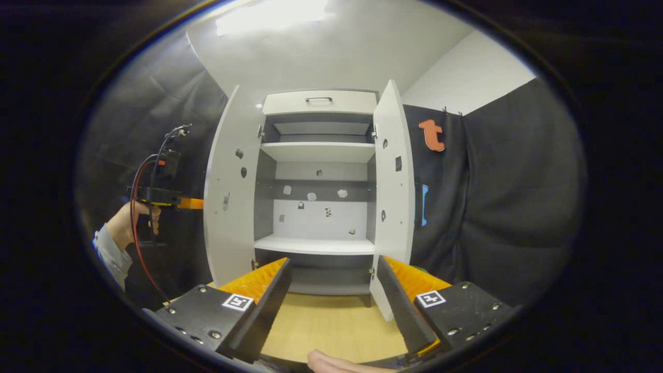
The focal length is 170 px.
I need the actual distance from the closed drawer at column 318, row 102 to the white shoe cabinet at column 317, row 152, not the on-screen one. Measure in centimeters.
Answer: Around 25.7 centimeters.
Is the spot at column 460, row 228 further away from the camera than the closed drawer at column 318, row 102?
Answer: yes
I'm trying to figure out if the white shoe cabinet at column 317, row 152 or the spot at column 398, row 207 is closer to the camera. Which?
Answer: The spot at column 398, row 207 is in front.
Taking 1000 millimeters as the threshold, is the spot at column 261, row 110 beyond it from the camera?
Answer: no
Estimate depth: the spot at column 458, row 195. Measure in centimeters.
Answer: The camera is 93.3 centimeters from the spot at column 458, row 195.
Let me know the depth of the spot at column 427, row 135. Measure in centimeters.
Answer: About 101.5 centimeters from the camera.
